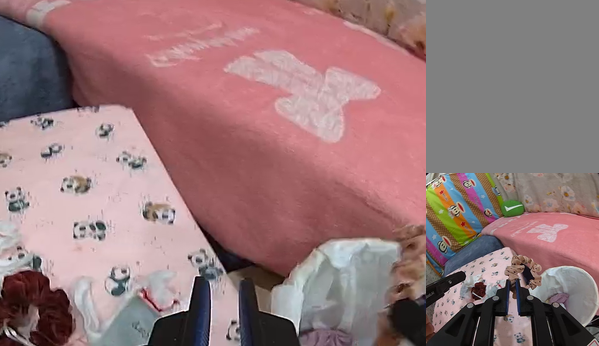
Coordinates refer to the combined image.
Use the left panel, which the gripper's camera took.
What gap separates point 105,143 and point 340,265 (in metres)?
0.315

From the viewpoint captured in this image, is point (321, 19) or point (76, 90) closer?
point (76, 90)

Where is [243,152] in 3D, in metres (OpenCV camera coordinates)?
(0.042, -0.029, 0.499)

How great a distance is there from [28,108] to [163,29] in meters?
0.338

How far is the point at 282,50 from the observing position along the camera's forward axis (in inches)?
26.16

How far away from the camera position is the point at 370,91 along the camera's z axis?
2.000ft

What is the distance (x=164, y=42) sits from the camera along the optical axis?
1.958 ft

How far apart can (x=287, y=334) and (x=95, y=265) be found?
0.881 feet

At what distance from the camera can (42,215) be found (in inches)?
13.66

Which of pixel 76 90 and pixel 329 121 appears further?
pixel 76 90

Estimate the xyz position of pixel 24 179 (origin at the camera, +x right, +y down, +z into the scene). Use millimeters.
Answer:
(-217, 4, 378)

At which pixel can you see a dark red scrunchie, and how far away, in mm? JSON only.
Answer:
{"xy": [28, 328], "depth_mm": 241}

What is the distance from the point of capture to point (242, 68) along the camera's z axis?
565 mm

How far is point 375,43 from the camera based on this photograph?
0.833 m

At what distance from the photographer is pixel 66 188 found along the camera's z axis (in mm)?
381

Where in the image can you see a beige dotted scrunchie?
(409,258)

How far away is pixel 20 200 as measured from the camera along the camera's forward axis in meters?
0.355

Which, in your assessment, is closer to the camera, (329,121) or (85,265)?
(85,265)

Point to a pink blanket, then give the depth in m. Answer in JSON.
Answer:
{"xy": [335, 141], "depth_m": 0.466}

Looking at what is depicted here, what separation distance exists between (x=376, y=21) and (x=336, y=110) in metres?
0.576
